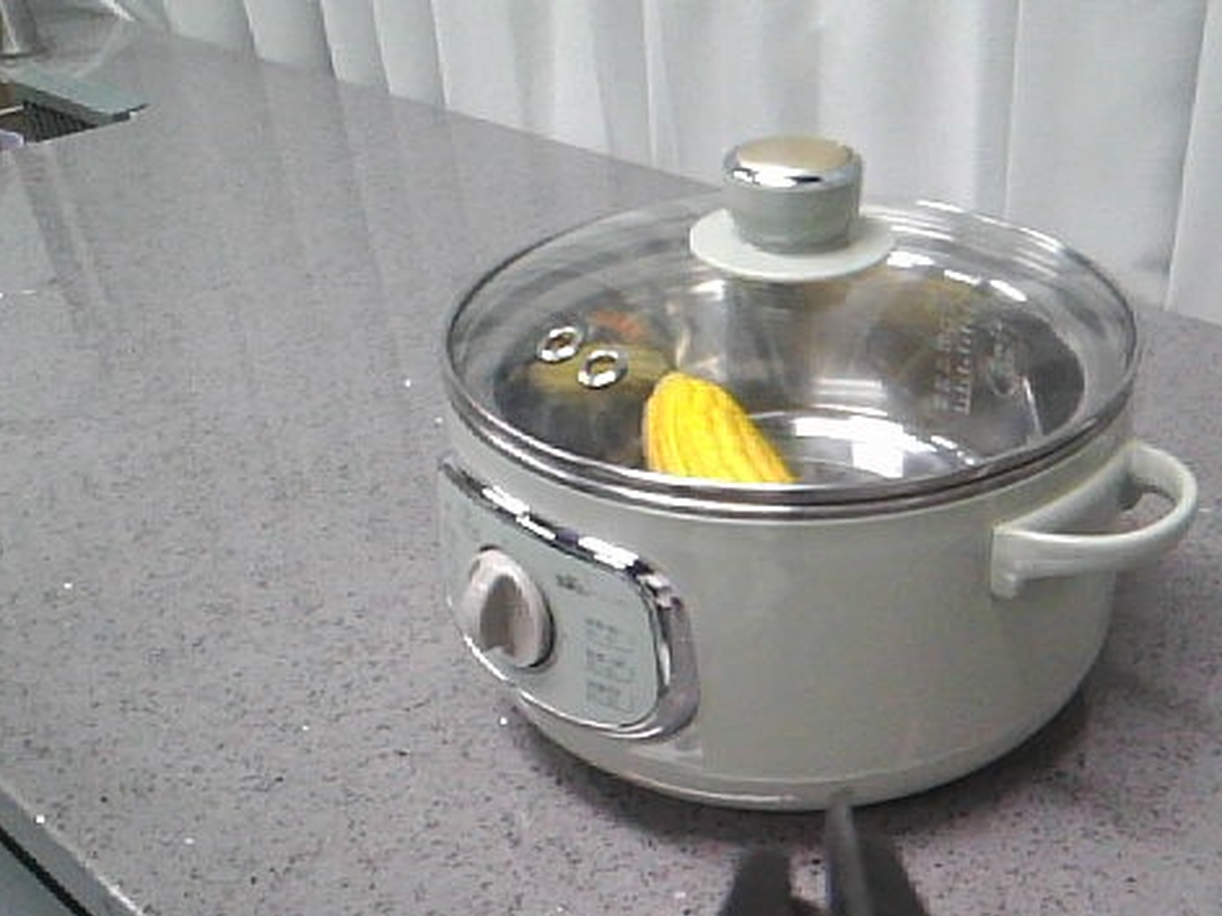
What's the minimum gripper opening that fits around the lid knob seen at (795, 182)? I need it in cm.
4.4 cm, roughly.

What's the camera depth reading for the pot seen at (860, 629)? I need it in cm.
37.3 cm from the camera.

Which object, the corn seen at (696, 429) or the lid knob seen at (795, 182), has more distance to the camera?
The corn sits farther back.

